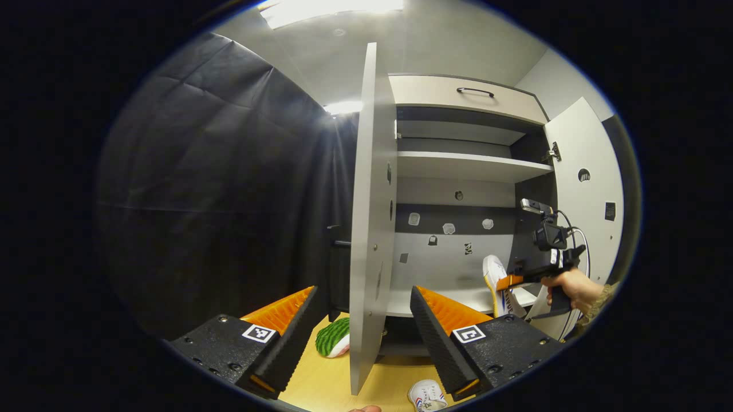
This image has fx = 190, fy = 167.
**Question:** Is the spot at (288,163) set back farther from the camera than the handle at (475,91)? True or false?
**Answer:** true

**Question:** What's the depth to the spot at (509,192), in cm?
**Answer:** 53.5 cm

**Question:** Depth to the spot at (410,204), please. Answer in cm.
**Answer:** 63.8 cm

